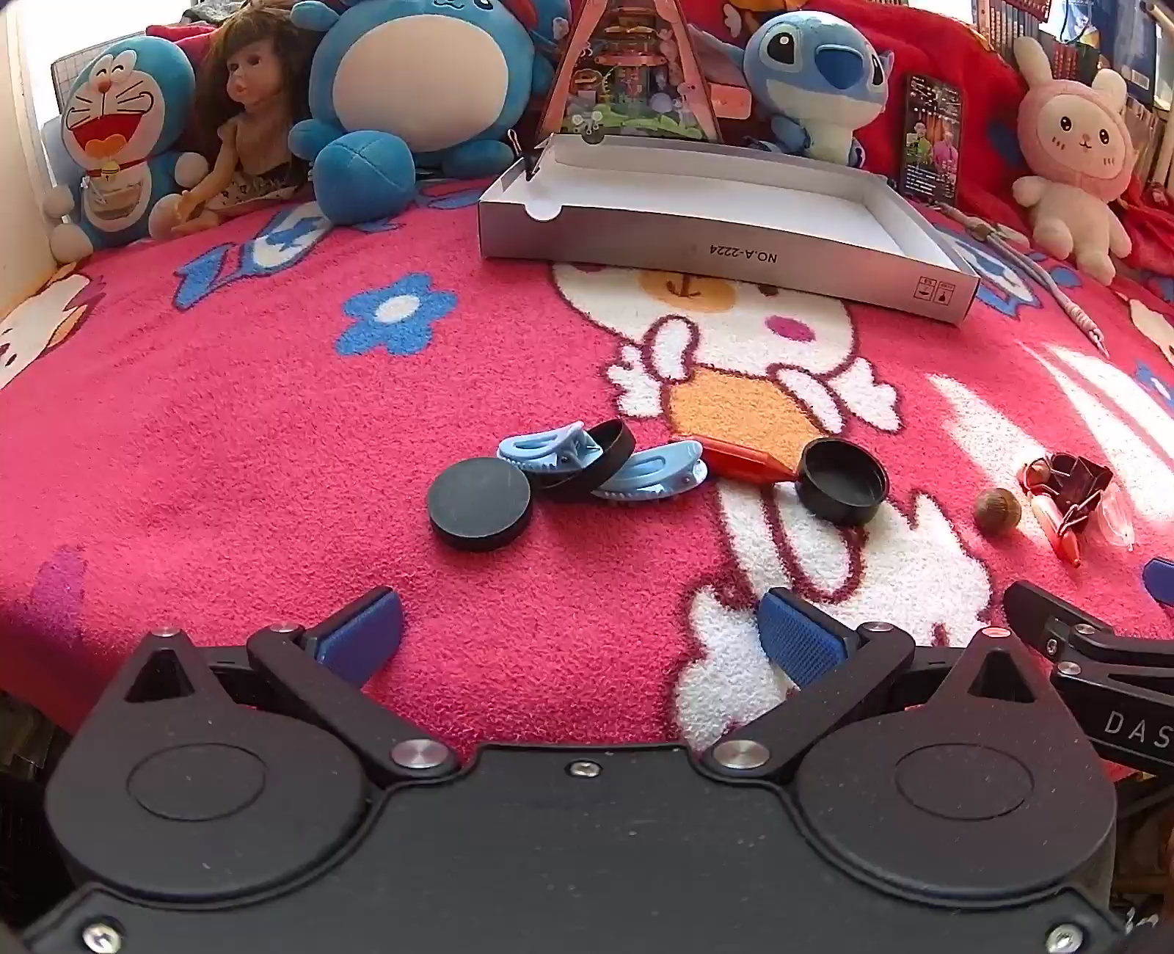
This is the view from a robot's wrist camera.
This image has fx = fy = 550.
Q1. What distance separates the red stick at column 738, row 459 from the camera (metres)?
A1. Roughly 0.175 metres.

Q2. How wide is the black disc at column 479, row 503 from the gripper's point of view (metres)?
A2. Looks like 0.032 metres.

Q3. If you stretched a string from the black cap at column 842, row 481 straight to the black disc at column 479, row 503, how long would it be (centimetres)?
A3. Just about 12.2 centimetres.

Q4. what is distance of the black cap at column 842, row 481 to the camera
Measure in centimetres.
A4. 17.6 centimetres from the camera.

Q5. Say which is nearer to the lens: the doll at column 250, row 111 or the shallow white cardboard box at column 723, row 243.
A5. The shallow white cardboard box is closer to the camera.

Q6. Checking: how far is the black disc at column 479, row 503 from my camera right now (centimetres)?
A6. Around 16.4 centimetres.

